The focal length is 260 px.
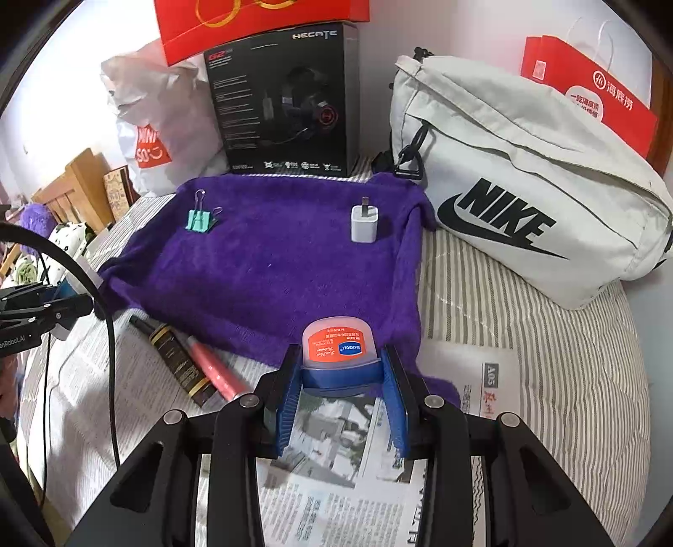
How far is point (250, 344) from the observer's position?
0.559ft

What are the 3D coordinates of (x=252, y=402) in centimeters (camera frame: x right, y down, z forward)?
(-2.9, 3.7, 7.4)

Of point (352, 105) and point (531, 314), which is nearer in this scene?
point (531, 314)

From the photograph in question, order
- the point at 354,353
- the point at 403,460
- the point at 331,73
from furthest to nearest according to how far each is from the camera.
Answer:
the point at 331,73, the point at 403,460, the point at 354,353

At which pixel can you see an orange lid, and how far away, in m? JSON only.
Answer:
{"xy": [339, 342], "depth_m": 0.110}

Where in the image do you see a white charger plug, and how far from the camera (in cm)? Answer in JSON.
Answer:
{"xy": [364, 222], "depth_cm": 24.8}

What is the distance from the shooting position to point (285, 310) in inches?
8.59

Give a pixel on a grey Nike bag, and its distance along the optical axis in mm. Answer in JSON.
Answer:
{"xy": [525, 189], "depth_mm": 173}

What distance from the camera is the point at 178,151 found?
0.304 metres

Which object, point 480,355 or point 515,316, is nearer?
point 480,355

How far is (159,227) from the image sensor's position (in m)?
0.278

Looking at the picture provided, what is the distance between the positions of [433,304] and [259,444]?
195mm

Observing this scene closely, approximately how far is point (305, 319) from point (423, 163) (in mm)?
190

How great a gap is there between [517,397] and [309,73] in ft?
1.333

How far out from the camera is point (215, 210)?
0.320 metres

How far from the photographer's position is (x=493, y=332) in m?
0.201

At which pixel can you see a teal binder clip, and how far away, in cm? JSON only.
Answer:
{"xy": [200, 219], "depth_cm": 28.7}

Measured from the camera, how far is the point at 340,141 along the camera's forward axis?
317 mm

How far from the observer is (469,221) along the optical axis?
233mm

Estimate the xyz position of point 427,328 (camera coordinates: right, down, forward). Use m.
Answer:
(0.072, 0.034, 0.207)

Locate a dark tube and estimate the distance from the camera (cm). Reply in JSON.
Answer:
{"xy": [177, 353], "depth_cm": 17.1}

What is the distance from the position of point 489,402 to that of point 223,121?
1.573 ft

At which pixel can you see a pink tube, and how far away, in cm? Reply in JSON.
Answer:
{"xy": [214, 370], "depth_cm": 17.5}
